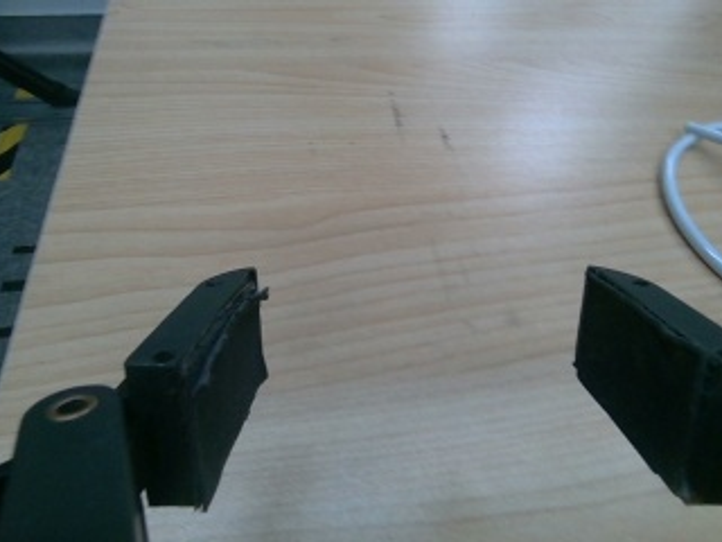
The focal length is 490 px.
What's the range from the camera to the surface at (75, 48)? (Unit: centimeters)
126.4cm
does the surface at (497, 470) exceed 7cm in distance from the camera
yep
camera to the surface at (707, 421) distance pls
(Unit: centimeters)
6.8cm
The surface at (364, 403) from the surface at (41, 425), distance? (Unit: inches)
4.0in
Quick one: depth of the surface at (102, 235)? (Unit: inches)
7.4in
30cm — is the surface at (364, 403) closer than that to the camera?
yep
